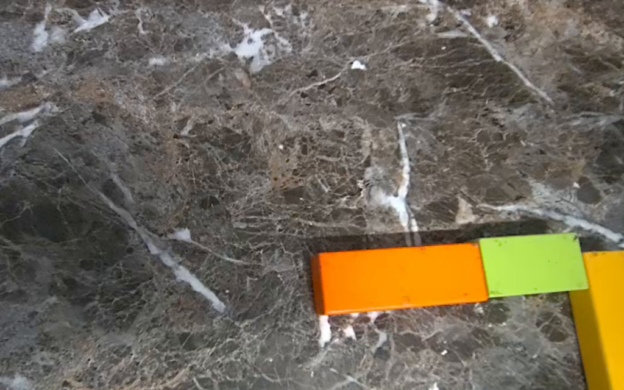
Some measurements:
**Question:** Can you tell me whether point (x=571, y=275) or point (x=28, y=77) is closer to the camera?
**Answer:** Point (x=28, y=77)

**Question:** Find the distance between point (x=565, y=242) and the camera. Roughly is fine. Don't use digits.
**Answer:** Twenty-five centimetres

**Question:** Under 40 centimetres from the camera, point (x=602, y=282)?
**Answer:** Yes

